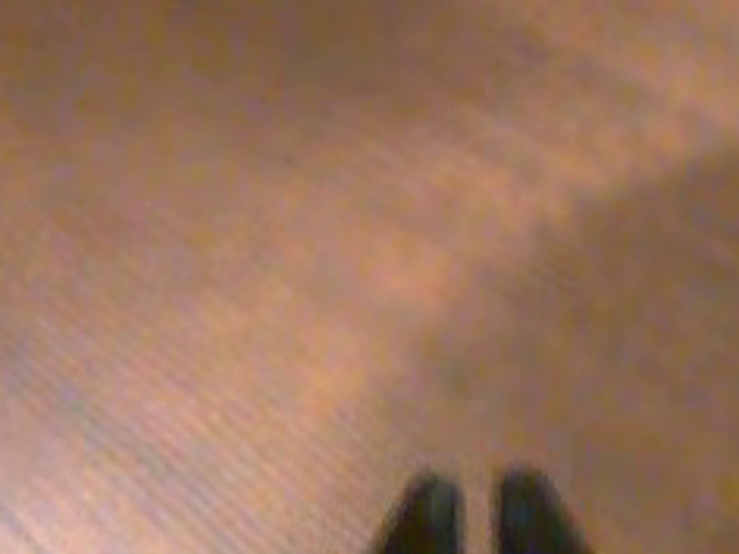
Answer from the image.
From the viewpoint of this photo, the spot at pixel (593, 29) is 18.7 cm away.
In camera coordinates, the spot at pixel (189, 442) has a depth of 19.6 cm.
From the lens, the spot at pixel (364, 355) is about 19.0 cm away.
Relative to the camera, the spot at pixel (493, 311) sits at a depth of 18.5 cm.
